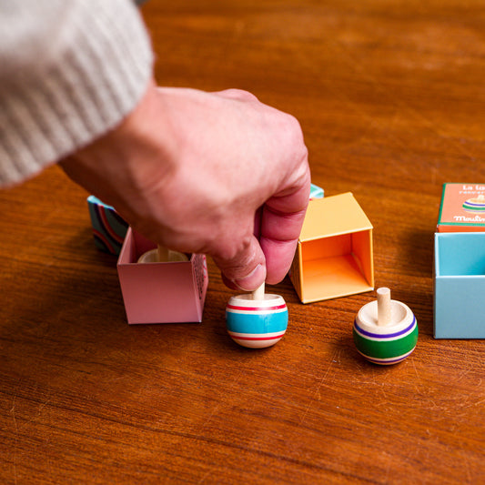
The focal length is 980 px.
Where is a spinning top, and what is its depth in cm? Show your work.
Location: (385, 329)
Edges: (382, 287), (388, 364)
Span in the image = √((388 - 382)² + (364 - 287)²) = 77 px
Actual span ≈ 3.9 cm
Distance from the camera = focal length × actual span / span in the image = 980 × 3.9 / 77 = 49.6 cm
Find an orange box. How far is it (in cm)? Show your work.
Location: (333, 250)
Edges: (324, 298), (345, 193)
Span in the image = √((345 - 324)² + (298 - 193)²) = 107 px
Actual span ≈ 6.3 cm
Distance from the camera = focal length × actual span / span in the image = 980 × 6.3 / 107 = 57.7 cm
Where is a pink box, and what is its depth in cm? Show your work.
Location: (160, 285)
Edges: (118, 260), (203, 309)
Span in the image = √((203 - 118)² + (309 - 260)²) = 98 px
Actual span ≈ 5.4 cm
Distance from the camera = focal length × actual span / span in the image = 980 × 5.4 / 98 = 54.0 cm
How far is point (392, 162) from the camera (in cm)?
66.4
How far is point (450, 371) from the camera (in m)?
0.501
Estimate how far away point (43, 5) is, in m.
0.350
